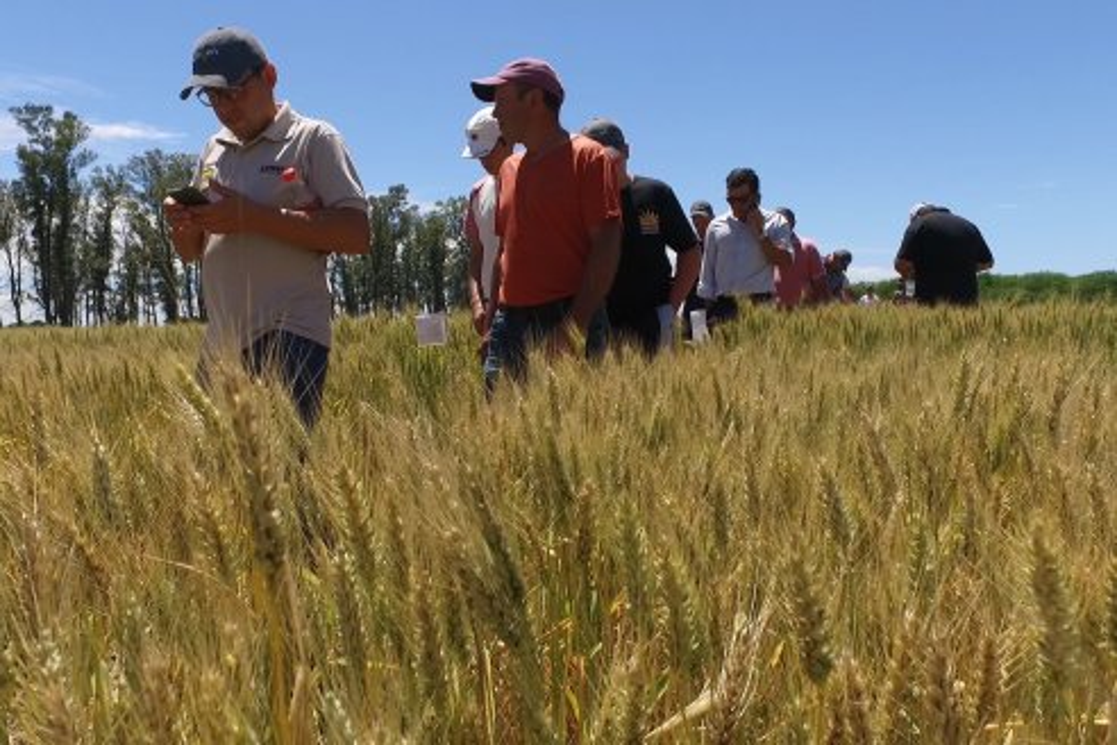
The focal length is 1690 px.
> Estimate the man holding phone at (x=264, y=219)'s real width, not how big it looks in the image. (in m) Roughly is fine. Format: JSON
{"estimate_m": 0.5}
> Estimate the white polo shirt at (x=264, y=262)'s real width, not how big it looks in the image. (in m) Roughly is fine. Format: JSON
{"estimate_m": 0.5}
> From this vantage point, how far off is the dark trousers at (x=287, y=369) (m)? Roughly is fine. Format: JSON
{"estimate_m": 4.5}
